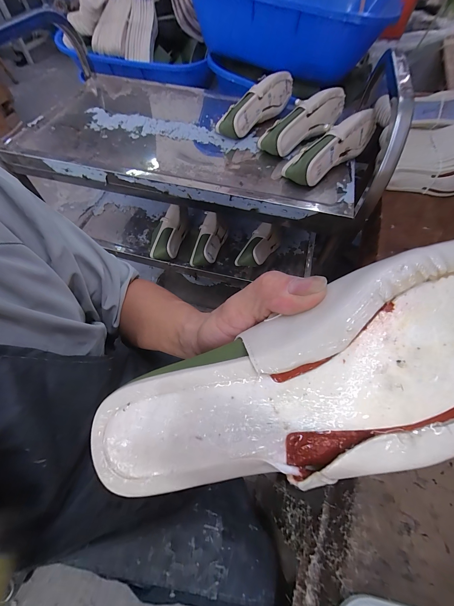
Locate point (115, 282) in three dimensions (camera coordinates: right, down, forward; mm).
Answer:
(-137, -26, 304)

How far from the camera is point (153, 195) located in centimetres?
56.7

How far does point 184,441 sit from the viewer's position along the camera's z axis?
11.6 centimetres

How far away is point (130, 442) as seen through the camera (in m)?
0.117

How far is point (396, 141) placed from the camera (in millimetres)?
387

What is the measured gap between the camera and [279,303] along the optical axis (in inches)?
4.85

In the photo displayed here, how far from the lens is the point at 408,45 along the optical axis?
1122mm

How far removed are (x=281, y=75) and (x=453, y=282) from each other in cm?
75.1

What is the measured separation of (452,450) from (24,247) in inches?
11.47

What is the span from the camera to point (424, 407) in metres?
0.096

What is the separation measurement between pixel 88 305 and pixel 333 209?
1.495 ft

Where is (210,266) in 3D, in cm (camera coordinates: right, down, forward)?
(-5.0, -11.0, 75.4)

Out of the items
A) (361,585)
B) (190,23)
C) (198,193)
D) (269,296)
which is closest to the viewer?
(269,296)

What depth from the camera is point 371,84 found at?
1.933 ft

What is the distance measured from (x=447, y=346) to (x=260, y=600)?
0.534 meters

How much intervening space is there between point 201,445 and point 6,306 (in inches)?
7.08

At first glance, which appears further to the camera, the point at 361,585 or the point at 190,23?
the point at 190,23

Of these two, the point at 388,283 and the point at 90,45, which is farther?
the point at 90,45

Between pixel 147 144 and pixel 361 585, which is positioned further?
pixel 147 144

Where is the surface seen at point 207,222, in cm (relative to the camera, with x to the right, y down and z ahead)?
(-5.9, -24.9, 76.8)

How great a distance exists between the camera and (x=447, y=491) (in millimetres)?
294

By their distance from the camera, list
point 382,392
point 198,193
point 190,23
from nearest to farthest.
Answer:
point 382,392 → point 198,193 → point 190,23

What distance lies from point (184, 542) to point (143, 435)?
0.402m
